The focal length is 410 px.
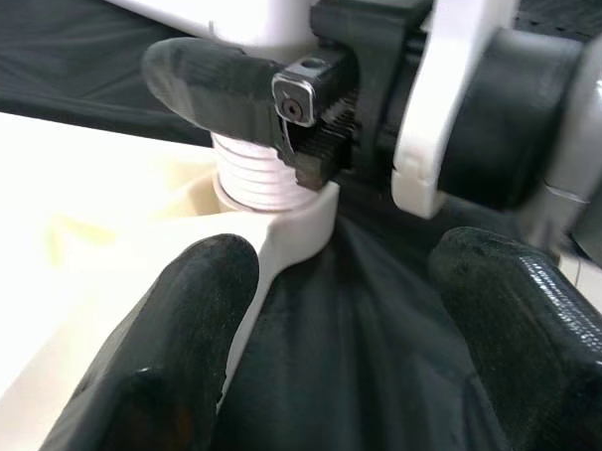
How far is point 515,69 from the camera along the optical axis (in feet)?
0.28

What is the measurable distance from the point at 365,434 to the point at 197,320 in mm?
91

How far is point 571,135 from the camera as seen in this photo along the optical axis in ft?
0.26

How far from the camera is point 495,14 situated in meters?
0.09

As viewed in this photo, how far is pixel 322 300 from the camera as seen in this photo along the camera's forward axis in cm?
16.1

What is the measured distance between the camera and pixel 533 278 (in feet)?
0.22

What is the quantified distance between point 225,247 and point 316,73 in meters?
0.04

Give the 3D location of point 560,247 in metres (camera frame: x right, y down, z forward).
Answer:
(0.060, 0.005, 0.092)

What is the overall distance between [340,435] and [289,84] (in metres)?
0.11

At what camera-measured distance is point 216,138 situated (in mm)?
141

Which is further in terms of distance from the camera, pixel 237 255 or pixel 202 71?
pixel 202 71

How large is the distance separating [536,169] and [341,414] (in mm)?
97

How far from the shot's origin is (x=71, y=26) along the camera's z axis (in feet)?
1.18

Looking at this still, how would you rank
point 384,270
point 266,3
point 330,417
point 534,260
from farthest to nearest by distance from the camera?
1. point 384,270
2. point 330,417
3. point 266,3
4. point 534,260

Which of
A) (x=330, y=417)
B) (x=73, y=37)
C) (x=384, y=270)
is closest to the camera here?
(x=330, y=417)

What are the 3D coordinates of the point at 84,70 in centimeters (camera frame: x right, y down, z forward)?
(-16.5, -11.9, 31.1)

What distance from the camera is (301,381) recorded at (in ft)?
0.46

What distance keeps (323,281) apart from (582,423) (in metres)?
0.12

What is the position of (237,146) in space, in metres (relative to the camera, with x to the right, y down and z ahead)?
(-0.020, -0.026, 0.132)

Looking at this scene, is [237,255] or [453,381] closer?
[237,255]

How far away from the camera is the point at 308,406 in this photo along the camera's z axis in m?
0.14

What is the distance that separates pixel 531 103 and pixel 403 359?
0.323ft

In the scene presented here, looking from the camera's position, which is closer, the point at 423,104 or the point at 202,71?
the point at 423,104
